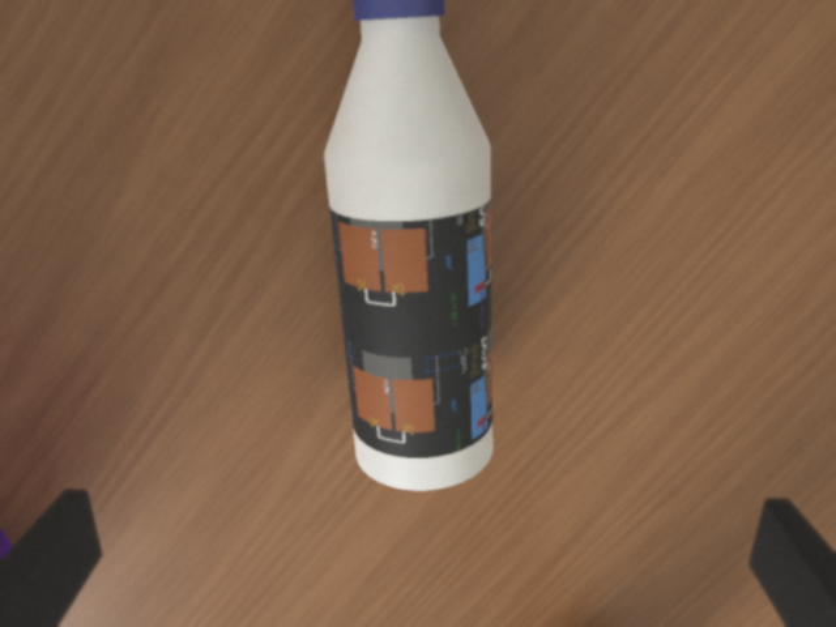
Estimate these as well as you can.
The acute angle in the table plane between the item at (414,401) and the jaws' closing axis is 87 deg.
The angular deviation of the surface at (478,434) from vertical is 50 deg.
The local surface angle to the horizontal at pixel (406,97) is 25 deg.
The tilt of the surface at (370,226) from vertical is 54 deg.
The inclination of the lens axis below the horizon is 65 deg.
